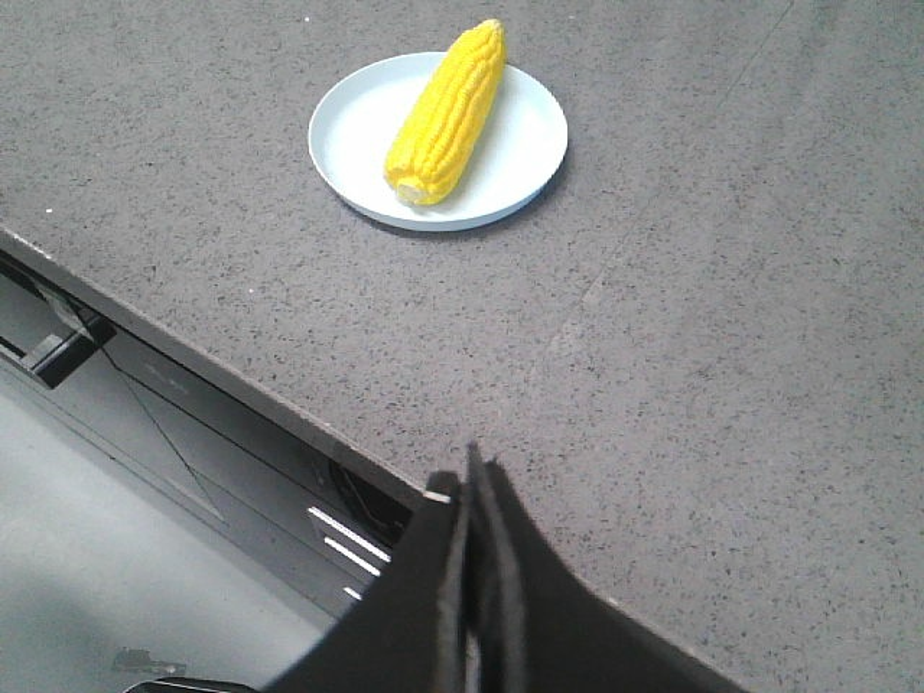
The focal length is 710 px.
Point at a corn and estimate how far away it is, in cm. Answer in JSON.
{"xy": [435, 143], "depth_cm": 45.9}
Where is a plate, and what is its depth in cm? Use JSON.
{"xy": [357, 119], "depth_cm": 53.4}
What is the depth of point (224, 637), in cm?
113.6
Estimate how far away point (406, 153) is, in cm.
45.6
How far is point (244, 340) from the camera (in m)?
0.423
